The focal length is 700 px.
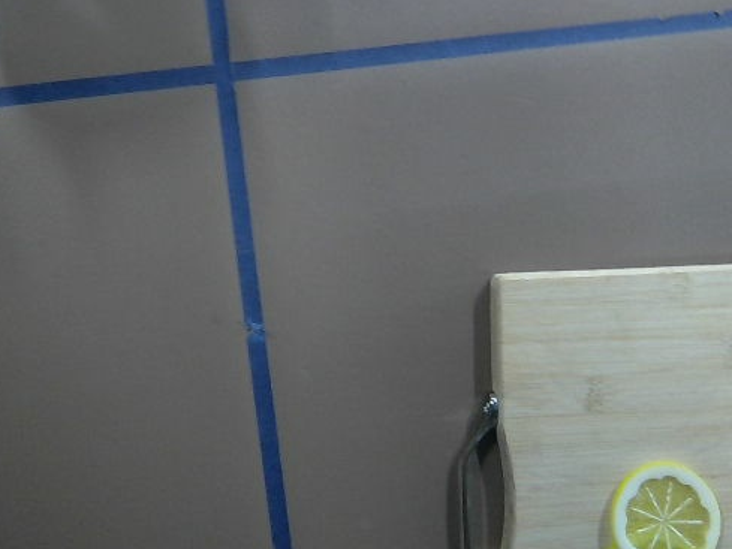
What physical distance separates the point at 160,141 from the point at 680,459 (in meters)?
0.32

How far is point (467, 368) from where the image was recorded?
1.245 ft

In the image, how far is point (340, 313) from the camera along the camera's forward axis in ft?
1.22

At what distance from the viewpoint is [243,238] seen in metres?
0.37

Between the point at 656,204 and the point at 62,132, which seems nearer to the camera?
the point at 62,132

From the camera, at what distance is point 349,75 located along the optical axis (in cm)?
36.6

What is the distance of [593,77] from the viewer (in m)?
0.38

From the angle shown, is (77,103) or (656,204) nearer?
(77,103)

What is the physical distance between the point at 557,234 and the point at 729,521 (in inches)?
7.06

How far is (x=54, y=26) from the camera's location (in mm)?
353

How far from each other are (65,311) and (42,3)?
160mm

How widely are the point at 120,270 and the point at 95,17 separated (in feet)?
0.43

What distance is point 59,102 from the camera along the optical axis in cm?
35.5

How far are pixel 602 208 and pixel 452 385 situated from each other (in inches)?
4.94

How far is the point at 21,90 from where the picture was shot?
1.160 ft

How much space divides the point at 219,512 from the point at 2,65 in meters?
0.26

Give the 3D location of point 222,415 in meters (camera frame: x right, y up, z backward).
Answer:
(-0.076, -0.075, -0.371)

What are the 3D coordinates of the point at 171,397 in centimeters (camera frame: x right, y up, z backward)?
(-10.3, -6.5, -36.9)

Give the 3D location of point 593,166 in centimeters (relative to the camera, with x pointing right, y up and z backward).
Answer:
(12.3, 5.8, -37.8)

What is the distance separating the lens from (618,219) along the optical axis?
0.38 meters

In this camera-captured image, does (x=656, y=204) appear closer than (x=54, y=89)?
No
